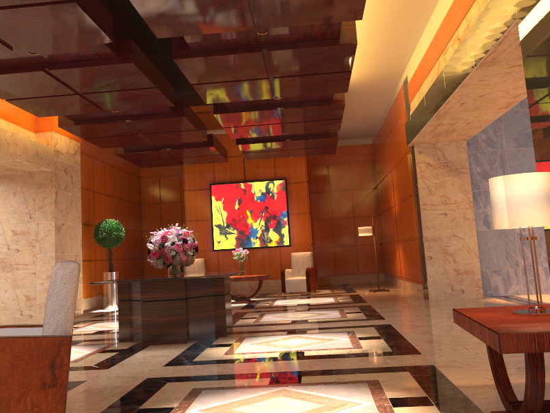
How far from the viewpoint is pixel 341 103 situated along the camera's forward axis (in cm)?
984

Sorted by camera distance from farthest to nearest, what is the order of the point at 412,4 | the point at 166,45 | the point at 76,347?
the point at 166,45, the point at 412,4, the point at 76,347

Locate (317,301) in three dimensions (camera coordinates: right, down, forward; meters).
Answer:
(0.82, 1.82, 11.85)

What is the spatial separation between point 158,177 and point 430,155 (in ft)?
31.7

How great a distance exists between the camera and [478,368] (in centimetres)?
466

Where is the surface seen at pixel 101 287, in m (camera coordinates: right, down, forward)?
(-4.09, 1.90, 14.43)

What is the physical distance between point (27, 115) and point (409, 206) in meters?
7.33

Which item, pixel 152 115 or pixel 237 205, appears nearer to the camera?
pixel 152 115

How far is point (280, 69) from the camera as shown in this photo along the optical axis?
7728mm

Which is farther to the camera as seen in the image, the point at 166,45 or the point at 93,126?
the point at 93,126

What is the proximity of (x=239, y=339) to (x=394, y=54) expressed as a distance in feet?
18.9

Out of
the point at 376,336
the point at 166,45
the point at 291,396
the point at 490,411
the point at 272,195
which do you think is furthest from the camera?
the point at 272,195

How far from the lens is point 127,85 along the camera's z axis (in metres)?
7.98

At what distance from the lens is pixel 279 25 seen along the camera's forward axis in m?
6.22

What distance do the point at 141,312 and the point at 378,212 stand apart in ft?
36.9

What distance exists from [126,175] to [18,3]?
38.5 ft

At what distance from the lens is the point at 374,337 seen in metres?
6.59

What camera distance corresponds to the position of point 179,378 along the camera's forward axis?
16.3 ft

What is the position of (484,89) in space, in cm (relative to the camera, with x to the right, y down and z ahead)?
(251, -140, 729)

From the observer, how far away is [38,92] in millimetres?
8057

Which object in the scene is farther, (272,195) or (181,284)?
(272,195)

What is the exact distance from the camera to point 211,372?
16.8 ft

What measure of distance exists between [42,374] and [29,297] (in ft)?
28.4
